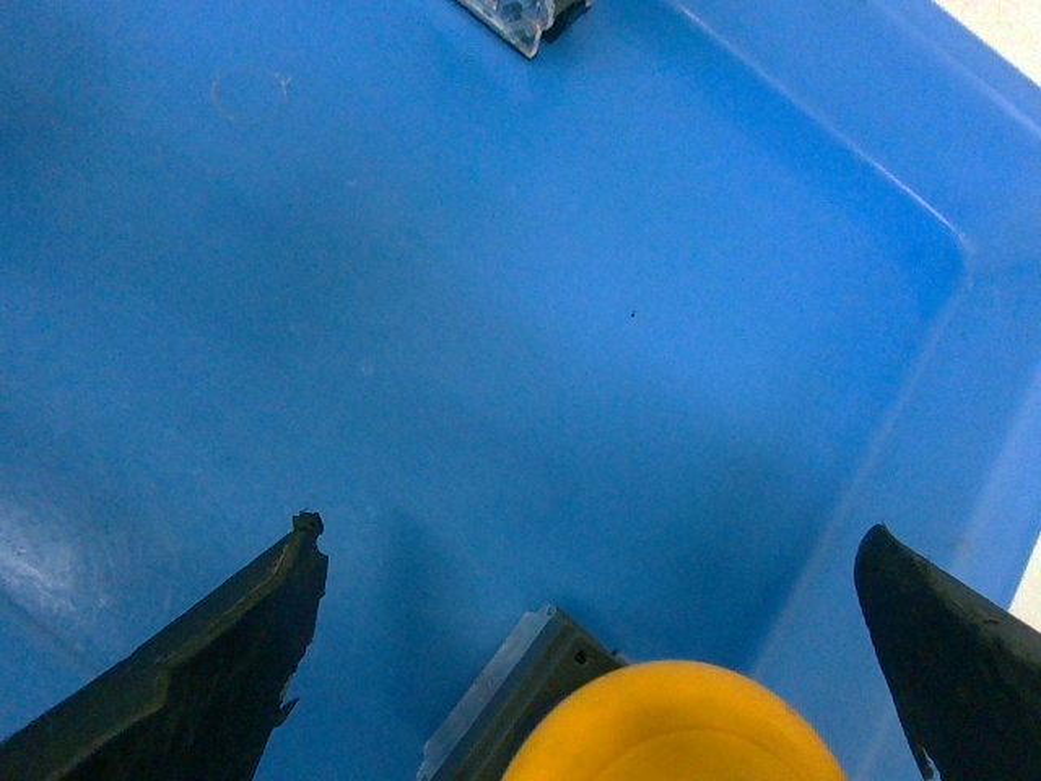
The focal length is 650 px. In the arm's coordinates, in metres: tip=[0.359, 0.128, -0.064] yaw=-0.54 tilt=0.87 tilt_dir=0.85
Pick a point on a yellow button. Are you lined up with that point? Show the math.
Yellow button: pixel (675, 723)
Spot straight below the gripper: (542, 574)
Error right in the picture: about 0.000 m
Error up in the picture: about -0.020 m
Picture right, in the arm's axes = (cos(yaw), sin(yaw)) = (cos(-0.54), sin(-0.54)) = (0.858, -0.514)
Picture up, in the arm's axes = (-sin(yaw), cos(yaw)) = (0.514, 0.858)
Move = error right * picture right + error up * picture up = 0.000 * (0.858, -0.514) + (-0.020) * (0.514, 0.858) = (-0.010, -0.017) m
New position = tip + move = (0.359, 0.128) + (-0.010, -0.017) = (0.349, 0.111) m
Length of the move = sqrt((-0.010)^2 + (-0.017)^2) = 0.01972 m
Lined up (within 0.02 m)? 0.01972 < 0.02, so yes
